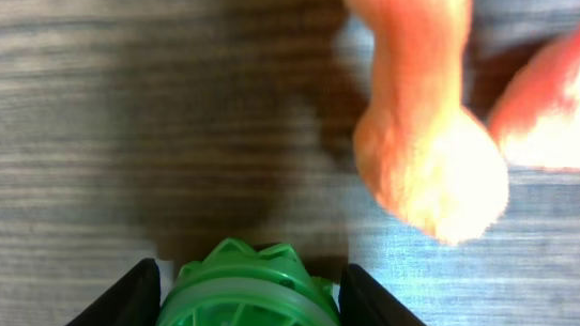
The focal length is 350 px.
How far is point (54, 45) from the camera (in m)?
0.089
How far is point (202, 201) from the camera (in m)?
0.098
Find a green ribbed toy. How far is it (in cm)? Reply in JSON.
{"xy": [247, 299], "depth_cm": 7.4}
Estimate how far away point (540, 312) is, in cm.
9.7
